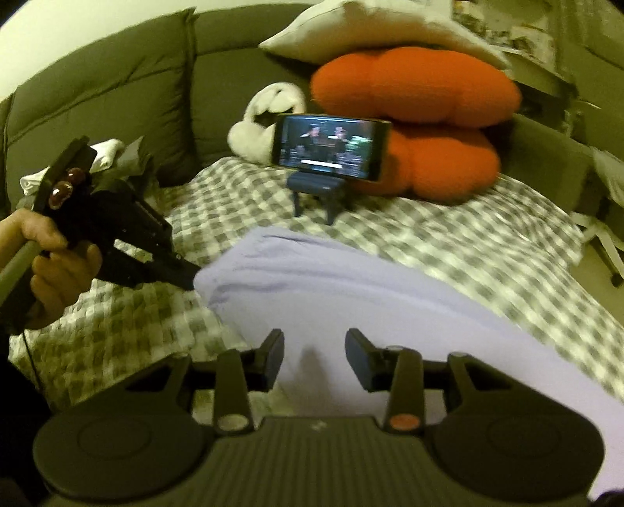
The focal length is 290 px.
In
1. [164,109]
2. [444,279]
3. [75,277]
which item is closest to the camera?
[75,277]

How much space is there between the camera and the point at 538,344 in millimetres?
186

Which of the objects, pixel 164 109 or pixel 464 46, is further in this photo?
pixel 164 109

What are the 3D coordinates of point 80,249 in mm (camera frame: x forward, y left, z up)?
(178, 195, 16)

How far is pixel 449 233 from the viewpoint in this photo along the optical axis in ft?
1.097

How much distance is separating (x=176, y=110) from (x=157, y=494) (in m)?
0.687

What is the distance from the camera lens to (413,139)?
1.268 feet

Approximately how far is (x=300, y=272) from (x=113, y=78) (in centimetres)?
65.1

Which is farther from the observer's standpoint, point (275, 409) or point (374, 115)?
point (374, 115)

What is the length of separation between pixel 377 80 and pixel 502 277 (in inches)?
11.59

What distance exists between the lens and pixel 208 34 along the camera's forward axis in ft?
1.645

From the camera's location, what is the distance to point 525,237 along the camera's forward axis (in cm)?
34.4

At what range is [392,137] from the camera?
37.9 centimetres

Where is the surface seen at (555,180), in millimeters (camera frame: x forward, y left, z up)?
(377, -429, 159)

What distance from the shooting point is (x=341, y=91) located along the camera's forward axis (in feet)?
1.203

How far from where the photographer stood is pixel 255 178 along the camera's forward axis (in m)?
0.460

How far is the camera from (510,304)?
231 mm

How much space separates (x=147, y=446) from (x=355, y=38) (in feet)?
1.617

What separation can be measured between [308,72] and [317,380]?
653 mm

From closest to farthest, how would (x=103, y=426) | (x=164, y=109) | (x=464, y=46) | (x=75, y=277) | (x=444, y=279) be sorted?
(x=103, y=426), (x=75, y=277), (x=444, y=279), (x=464, y=46), (x=164, y=109)

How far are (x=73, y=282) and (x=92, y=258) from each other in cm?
2.7

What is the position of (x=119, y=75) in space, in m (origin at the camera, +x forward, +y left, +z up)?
(0.433, 0.456, 0.442)

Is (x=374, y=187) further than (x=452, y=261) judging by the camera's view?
Yes
